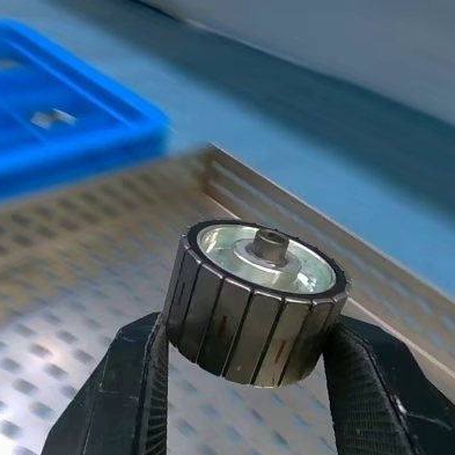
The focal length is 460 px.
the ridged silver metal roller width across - 3.2 cm
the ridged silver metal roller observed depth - 8.1 cm
